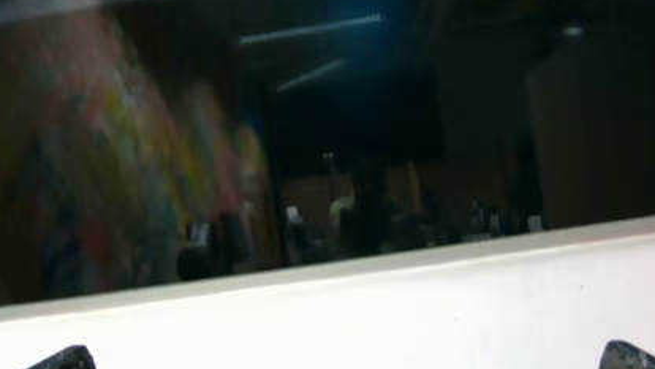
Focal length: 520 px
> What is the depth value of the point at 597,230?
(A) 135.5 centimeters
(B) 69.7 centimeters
B
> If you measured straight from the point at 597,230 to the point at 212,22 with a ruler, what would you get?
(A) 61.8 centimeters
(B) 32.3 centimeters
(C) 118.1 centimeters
A
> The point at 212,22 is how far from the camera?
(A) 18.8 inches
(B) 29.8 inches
B
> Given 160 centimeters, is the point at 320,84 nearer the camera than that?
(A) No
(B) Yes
B
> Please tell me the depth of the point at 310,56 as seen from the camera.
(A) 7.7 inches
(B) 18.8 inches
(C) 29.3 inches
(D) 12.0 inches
C
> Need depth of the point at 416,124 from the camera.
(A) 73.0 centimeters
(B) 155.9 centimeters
A
